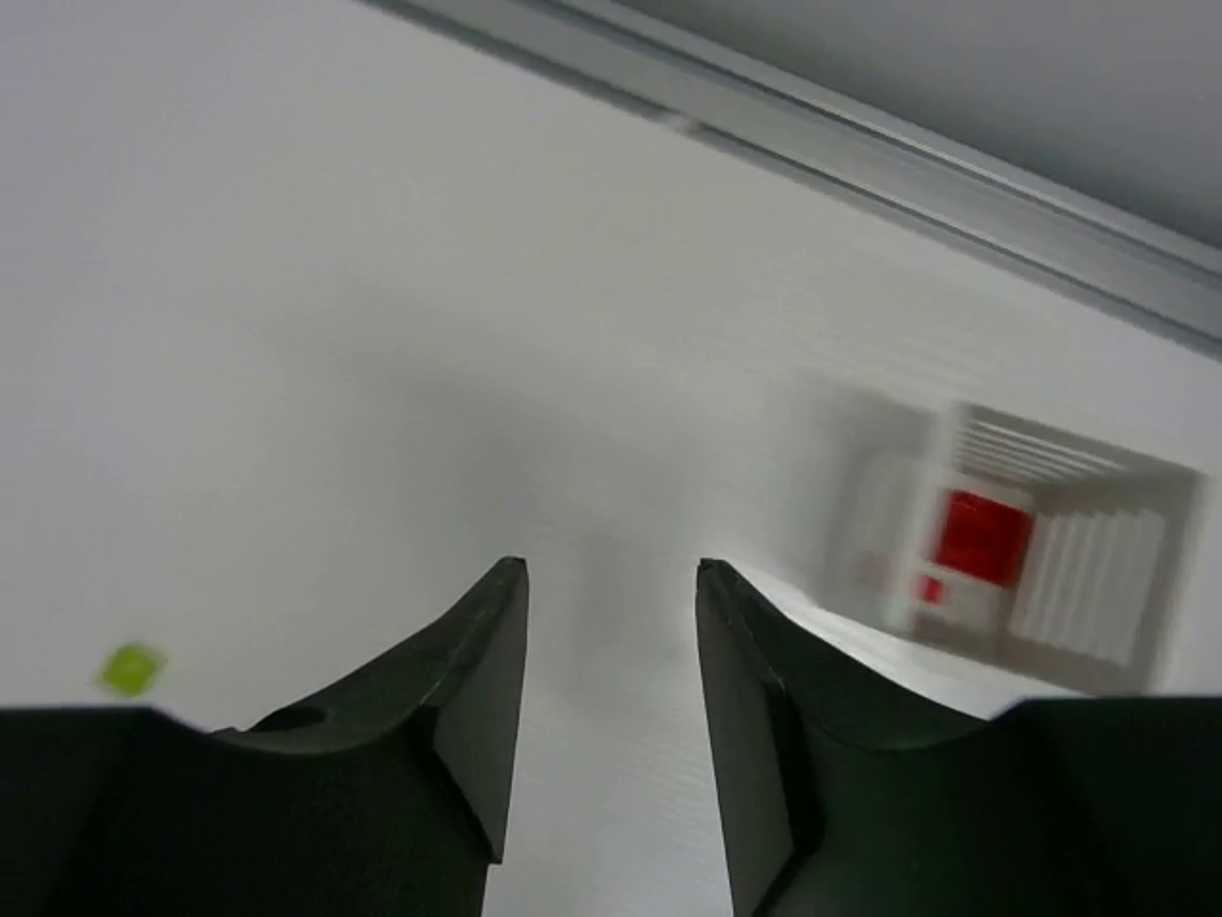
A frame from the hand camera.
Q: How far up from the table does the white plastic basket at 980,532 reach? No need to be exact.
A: I'd say 10 cm.
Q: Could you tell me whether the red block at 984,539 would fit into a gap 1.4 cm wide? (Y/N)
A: N.
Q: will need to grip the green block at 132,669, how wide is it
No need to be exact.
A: Close to 2 cm.
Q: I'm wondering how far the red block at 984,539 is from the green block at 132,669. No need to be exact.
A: Approximately 37 cm.
